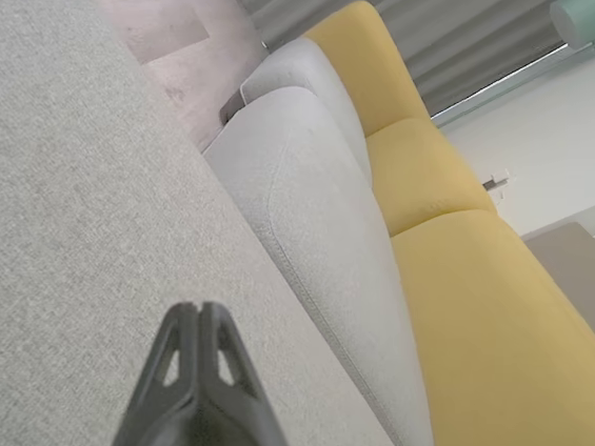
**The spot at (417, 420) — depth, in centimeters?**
Around 79.8 centimeters

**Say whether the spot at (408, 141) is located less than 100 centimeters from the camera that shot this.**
No

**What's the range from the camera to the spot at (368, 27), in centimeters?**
Around 275.8 centimeters

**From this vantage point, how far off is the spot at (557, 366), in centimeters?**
Around 100.5 centimeters

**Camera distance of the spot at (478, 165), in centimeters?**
Around 268.9 centimeters

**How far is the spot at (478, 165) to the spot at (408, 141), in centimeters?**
Around 43.5 centimeters

